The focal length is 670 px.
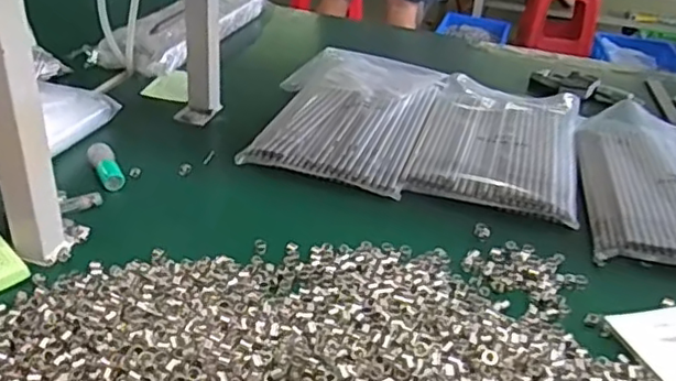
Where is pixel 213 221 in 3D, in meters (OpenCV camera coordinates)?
(-0.124, 0.031, 0.668)

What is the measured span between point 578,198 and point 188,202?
0.415m

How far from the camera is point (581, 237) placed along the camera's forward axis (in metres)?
0.681

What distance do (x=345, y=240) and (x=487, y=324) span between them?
0.163 m

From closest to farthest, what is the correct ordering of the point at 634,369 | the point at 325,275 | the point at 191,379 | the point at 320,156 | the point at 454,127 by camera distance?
the point at 191,379 < the point at 634,369 < the point at 325,275 < the point at 320,156 < the point at 454,127

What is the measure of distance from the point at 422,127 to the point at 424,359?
0.409 metres

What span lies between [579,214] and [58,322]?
0.509 m

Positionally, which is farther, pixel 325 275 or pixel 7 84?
pixel 325 275

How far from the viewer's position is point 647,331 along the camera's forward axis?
54.5 centimetres

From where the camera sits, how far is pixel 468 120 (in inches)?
33.87

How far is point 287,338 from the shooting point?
496mm

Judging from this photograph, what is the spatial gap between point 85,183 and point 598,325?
553 mm

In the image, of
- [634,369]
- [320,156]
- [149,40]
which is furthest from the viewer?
[149,40]

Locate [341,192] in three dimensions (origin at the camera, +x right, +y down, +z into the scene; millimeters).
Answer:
(4, 2, 718)

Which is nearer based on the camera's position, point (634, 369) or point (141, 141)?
point (634, 369)

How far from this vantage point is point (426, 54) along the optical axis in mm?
2151

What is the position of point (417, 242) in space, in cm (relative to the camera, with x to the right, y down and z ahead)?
(7.6, 5.0, 64.4)

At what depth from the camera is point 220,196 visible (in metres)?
0.709

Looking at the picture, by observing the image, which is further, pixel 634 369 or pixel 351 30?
pixel 351 30

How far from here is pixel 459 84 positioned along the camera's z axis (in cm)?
97.3

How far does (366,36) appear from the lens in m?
2.239

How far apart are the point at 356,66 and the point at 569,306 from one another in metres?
0.502

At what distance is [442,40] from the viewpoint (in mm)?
2137
